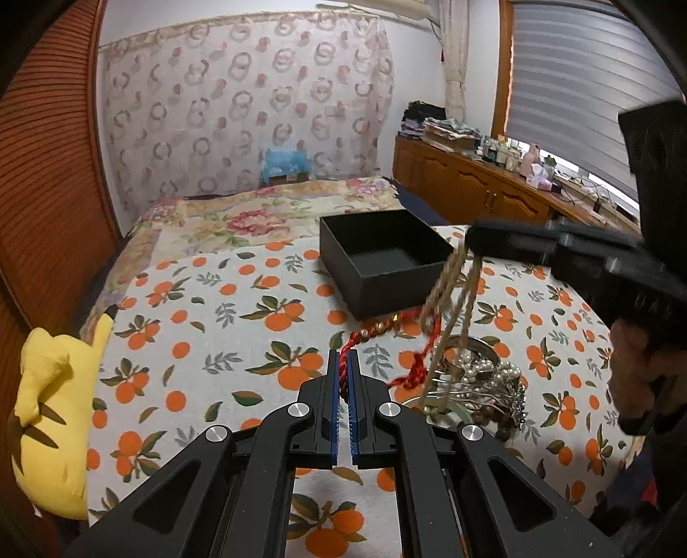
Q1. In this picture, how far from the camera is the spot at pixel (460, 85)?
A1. 1.49m

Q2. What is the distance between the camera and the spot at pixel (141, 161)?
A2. 1.38m

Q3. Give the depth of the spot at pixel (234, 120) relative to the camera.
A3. 1.53m

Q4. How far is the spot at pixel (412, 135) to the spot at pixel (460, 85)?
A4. 0.65m

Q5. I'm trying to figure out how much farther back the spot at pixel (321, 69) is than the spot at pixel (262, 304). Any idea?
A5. 1.20m

